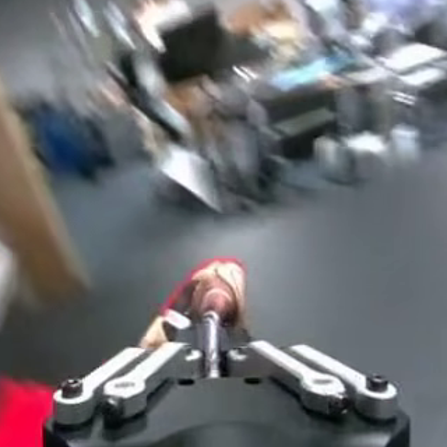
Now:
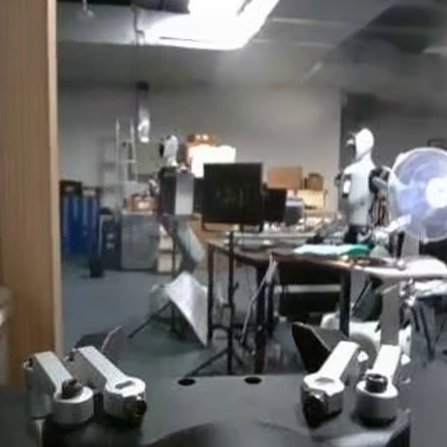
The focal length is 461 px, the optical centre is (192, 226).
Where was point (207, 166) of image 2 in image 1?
[159, 27]
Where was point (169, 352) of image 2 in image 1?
[185, 230]
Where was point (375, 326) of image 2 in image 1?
[367, 137]
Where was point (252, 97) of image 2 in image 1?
out of view
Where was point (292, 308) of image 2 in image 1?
[287, 145]
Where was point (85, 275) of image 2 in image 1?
[81, 183]
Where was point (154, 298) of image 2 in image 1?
[153, 181]
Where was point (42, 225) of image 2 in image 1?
[3, 141]
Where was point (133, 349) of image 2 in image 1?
[150, 235]
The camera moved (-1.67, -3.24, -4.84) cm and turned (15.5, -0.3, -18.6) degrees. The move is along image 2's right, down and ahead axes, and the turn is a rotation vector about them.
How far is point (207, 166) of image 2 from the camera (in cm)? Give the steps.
Same point in image 1: (159, 27)
Lens distortion: small
Corrected for the turn = (159, 27) rotated by (-15.5, 0.3, 18.6) degrees = (205, 161)
Parallax in y = 161 - 166 = -5 px, too small to triangulate
Depth: about 242.9 cm
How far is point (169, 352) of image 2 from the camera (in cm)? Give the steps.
Same point in image 1: (185, 230)
Lens distortion: small
Corrected for the turn = (185, 230) rotated by (-15.5, 0.3, 18.6) degrees = (166, 354)
Parallax in x = 166 - 169 = -3 px, too small to triangulate
Depth: about 316.2 cm
